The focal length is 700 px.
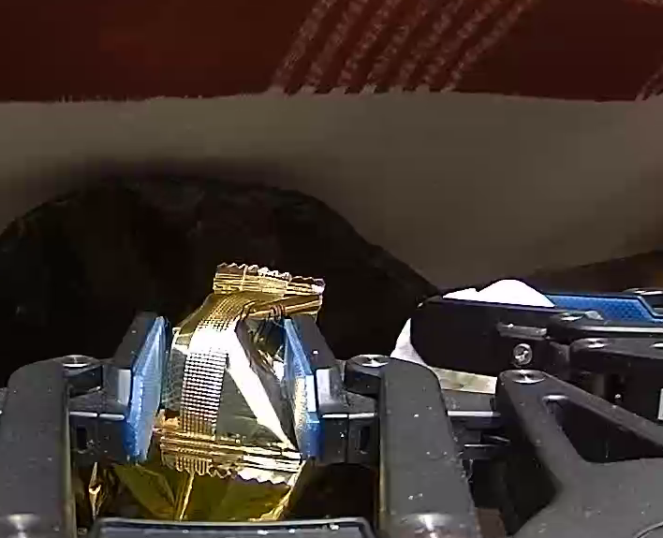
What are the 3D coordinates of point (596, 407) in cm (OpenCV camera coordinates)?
(3.8, 2.1, 9.4)

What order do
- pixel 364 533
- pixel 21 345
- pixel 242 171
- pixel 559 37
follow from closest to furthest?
pixel 364 533, pixel 559 37, pixel 21 345, pixel 242 171

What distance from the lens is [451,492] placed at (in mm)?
73

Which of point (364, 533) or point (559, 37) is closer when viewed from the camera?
point (364, 533)

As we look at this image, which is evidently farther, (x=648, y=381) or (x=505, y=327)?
(x=505, y=327)

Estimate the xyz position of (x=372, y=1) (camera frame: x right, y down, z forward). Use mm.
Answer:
(15, -88, 220)

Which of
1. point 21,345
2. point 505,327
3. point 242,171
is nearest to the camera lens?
point 505,327

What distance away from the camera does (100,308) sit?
1.292ft

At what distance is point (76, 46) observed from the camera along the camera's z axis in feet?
0.645

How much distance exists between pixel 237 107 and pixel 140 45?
14.2 cm

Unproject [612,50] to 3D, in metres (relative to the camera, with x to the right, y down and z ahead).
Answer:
(0.129, -0.092, 0.285)

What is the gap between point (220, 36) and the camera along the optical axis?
0.213 m

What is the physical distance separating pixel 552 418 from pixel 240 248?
0.325 metres

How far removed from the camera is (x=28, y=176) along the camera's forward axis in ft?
1.170

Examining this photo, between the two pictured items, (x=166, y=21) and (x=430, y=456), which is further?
(x=166, y=21)

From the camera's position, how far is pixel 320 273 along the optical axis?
41.8 centimetres

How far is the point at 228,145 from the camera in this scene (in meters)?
0.380

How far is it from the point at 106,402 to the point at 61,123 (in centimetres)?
25.7

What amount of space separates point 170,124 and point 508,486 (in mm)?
296

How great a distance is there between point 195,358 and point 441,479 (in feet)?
0.233

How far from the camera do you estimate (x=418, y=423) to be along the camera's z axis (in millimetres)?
88

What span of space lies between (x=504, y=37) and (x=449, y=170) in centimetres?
22.9

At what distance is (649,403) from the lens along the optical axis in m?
0.129
